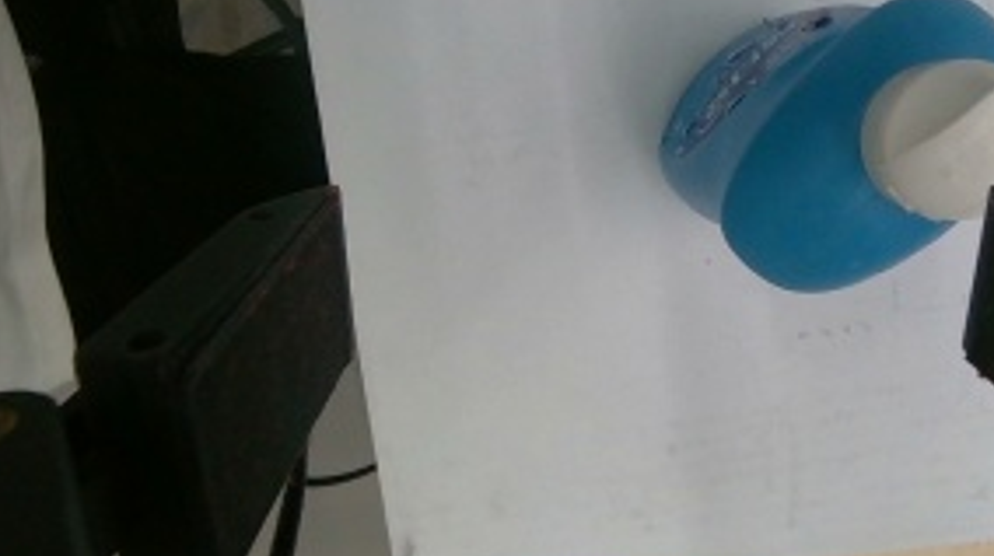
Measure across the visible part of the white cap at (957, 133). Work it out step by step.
Real span ~ 3.1 cm
Endpoints: (931, 214), (982, 61)
Apparent span = sqrt((982 - 931)**2 + (214 - 61)**2) = 161 px
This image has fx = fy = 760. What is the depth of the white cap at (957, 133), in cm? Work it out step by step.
Distance from the camera = focal length * real span / apparent span = 760 * 3.1 / 161 = 14.6 cm
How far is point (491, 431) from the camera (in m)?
0.36
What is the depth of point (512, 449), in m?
0.36
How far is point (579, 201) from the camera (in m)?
0.34
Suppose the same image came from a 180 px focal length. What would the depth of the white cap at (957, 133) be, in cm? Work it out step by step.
Distance from the camera = focal length * real span / apparent span = 180 * 3.1 / 161 = 3.5 cm
